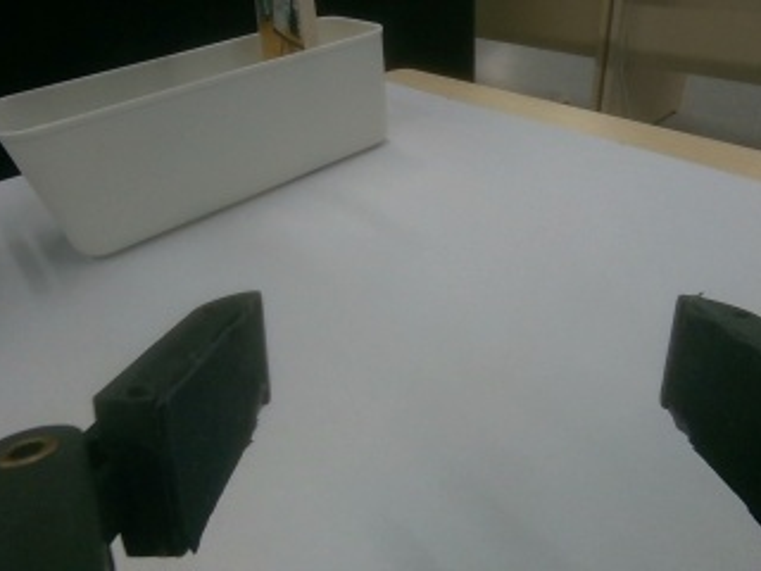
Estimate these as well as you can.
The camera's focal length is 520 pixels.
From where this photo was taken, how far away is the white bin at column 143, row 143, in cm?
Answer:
33.4 cm
